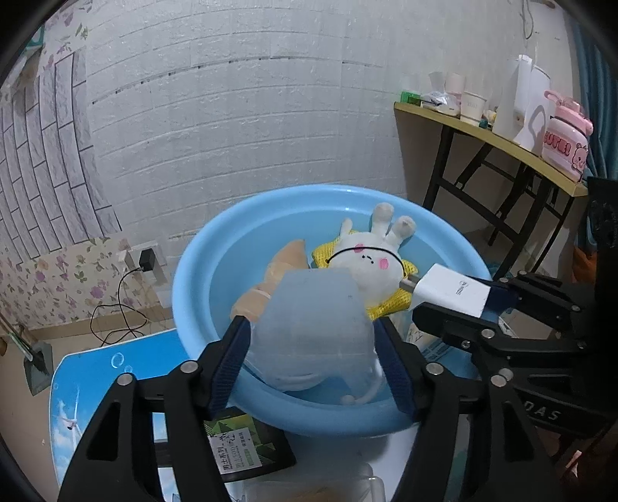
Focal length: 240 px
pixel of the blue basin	(x=185, y=278)
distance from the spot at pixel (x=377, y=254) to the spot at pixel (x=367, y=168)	60.6 centimetres
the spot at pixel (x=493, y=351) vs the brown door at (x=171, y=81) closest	no brown door visible
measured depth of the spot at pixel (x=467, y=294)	11.9 centimetres
